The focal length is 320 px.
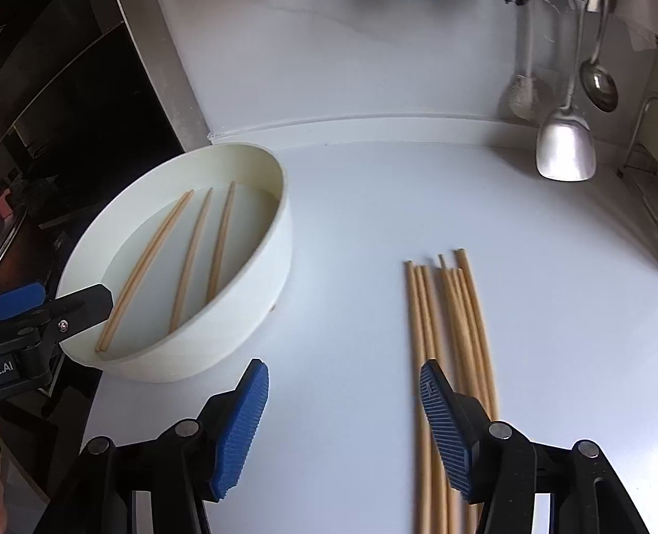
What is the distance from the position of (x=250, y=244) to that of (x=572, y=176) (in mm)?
399

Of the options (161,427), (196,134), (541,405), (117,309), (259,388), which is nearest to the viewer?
(259,388)

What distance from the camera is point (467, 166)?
0.370 meters

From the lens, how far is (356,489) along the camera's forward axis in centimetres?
17.7

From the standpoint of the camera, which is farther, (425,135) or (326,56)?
(425,135)

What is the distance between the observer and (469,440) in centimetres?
6.7

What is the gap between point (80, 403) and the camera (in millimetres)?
254

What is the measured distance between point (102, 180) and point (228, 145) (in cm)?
33.1

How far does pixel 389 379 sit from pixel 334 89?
1.235 feet

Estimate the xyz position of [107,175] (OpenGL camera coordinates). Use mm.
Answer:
(-403, 175, -461)

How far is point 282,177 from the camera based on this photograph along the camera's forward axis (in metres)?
0.278

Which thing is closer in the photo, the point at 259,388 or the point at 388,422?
the point at 259,388

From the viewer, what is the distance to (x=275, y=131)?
0.452 meters

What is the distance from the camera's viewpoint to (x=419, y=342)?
0.234 meters

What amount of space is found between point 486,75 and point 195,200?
0.418 m

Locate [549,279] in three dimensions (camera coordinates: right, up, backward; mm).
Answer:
(208, -7, -249)

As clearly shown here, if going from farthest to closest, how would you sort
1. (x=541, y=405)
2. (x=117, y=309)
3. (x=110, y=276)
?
(x=110, y=276) > (x=117, y=309) > (x=541, y=405)

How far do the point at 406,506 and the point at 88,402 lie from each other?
1.098ft

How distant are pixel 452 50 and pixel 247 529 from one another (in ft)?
1.760

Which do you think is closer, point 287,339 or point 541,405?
point 541,405

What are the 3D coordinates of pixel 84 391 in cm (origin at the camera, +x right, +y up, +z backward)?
(-28.5, -13.4, -26.3)

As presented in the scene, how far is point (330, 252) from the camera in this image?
31.6cm

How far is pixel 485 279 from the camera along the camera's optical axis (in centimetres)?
26.2
